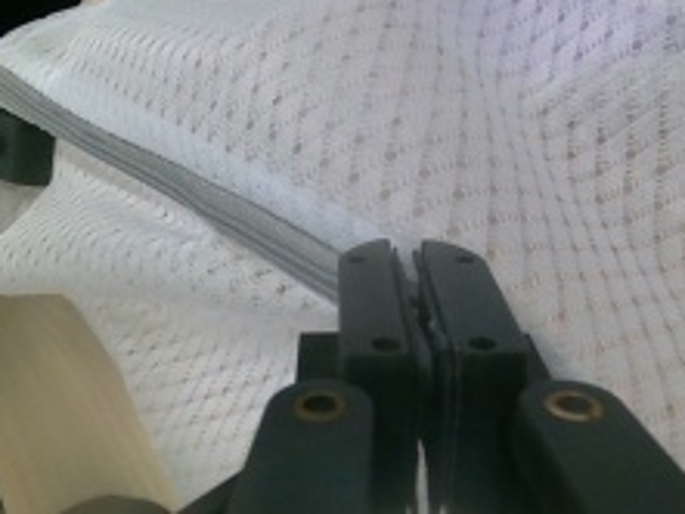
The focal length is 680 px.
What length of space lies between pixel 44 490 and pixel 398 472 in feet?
0.765

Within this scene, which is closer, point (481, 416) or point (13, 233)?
point (481, 416)

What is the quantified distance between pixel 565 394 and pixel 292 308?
74 millimetres

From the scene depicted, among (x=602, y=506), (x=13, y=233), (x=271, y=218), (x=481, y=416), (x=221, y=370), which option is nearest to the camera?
(x=602, y=506)

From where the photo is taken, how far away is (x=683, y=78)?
0.462 feet

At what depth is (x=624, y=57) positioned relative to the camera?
150 mm

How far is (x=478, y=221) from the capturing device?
0.127m

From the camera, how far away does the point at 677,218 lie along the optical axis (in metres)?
0.140

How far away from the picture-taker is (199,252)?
0.504 feet

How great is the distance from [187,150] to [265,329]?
0.146ft

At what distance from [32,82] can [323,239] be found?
117 millimetres

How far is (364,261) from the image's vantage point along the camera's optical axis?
97mm

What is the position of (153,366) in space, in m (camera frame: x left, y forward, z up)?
(0.049, 0.174, -0.028)

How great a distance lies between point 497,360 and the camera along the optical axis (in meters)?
0.072

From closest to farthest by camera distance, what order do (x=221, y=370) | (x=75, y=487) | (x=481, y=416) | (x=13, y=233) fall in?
(x=481, y=416)
(x=221, y=370)
(x=13, y=233)
(x=75, y=487)

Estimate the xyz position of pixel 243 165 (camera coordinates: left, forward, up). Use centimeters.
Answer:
(2.1, 14.3, 1.9)

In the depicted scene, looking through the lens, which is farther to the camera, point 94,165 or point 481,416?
point 94,165

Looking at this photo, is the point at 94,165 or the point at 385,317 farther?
the point at 94,165

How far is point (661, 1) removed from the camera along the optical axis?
0.474ft

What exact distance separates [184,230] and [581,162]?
0.306 feet

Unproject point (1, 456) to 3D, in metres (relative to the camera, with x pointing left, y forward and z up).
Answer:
(0.148, 0.291, -0.087)

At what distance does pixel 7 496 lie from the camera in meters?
0.277

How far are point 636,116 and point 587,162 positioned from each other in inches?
0.56
